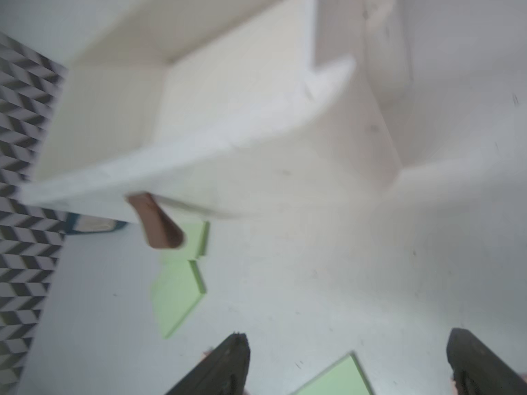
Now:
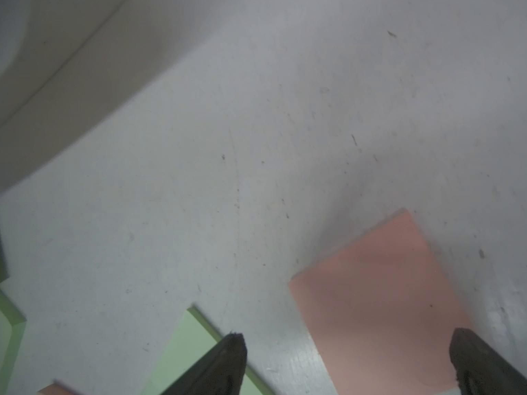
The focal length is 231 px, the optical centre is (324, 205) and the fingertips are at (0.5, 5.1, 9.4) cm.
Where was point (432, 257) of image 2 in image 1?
out of view
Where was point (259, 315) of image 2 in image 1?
[413, 392]
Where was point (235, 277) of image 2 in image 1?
[399, 349]
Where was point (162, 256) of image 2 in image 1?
[336, 301]
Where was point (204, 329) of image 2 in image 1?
[360, 377]
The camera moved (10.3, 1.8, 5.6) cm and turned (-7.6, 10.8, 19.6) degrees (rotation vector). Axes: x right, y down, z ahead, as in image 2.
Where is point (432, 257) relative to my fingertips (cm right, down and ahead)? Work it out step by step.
Same point in image 1: out of view, so can't triangulate
Estimated depth ≈ 11.0 cm
Right of the camera ≈ 5.2 cm
Down from the camera ≈ 2.3 cm
From the fingertips = (right, down, depth) - fingertips = (5.2, 2.3, 11.0) - (0.5, 5.1, 9.4) = (4.7, -2.8, 1.6) cm
Is that point where the fingertips would close? no
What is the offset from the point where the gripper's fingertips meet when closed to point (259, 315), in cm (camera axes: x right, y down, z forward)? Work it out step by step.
Same point in image 1: (413, 392)
Lens distortion: small
Corrected for the turn = (413, 392) rotated by (7.6, -10.8, -19.6) degrees = (405, 309)
Parallax in x = 405 - 259 = 146 px
Pixels from centre = 405 - 324 = 81 px
Depth = (focal length * move right - pixels from centre * move ahead) / parallax = (231 * 10.3 - 81 * 5.6) / 146 = (2379.3 - 453.6) / 146 = 1925.7 / 146 = 13.2 cm
Right of the camera ≈ -3.8 cm
Down from the camera ≈ 5.9 cm
From the fingertips = (right, down, depth) - fingertips = (-3.8, 5.9, 13.2) - (0.5, 5.1, 9.4) = (-4.3, 0.8, 3.8) cm
Is that point where the fingertips would close? no
